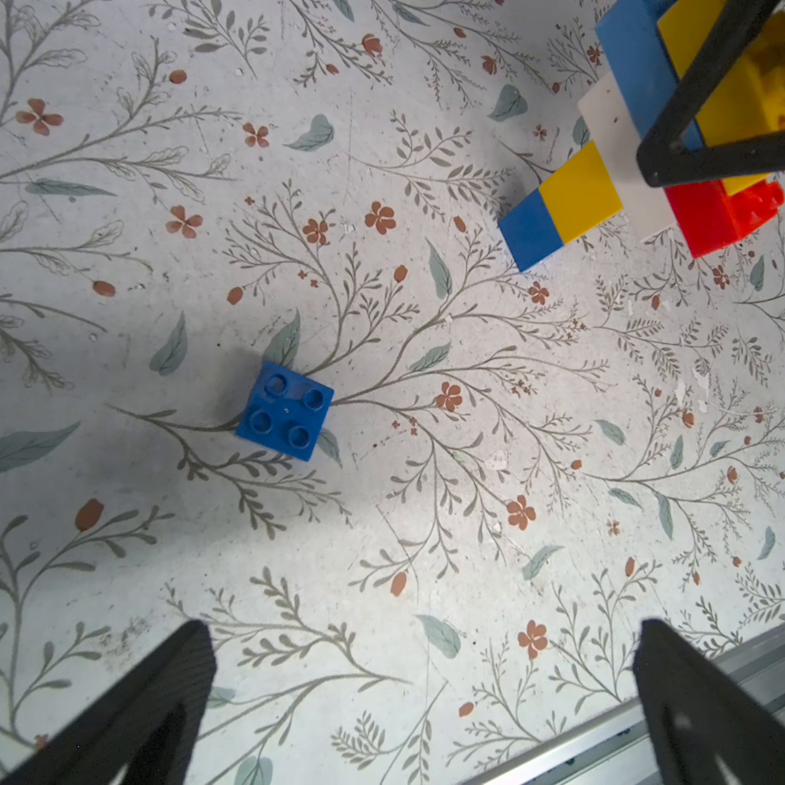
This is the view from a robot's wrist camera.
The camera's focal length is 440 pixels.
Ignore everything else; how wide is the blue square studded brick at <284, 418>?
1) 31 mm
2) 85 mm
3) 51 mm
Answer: 1
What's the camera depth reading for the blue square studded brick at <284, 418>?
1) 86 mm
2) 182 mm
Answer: 2
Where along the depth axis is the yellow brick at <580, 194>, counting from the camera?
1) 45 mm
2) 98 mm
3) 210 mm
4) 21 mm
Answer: 3
